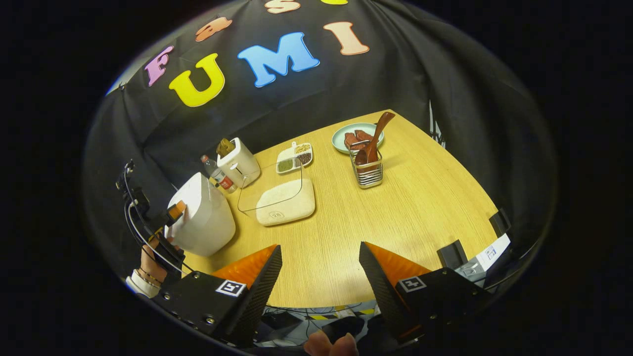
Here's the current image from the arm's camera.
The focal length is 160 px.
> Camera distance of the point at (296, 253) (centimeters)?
Approx. 36.5 cm
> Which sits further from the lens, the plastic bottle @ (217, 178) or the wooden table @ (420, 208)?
The plastic bottle
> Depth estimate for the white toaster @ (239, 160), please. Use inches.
Approx. 21.5 in
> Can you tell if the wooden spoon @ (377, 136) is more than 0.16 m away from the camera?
Yes
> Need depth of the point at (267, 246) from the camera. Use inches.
Approx. 16.0 in
